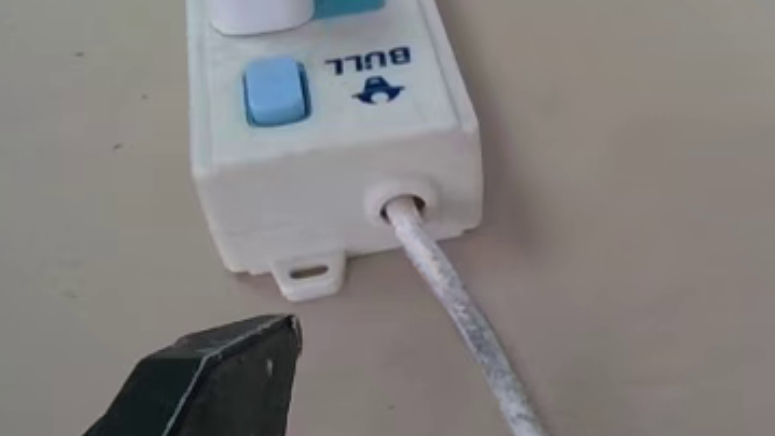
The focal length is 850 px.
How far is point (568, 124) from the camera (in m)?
0.238
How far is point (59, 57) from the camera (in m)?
0.251
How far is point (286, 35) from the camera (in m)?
0.192
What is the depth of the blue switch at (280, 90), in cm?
17.3
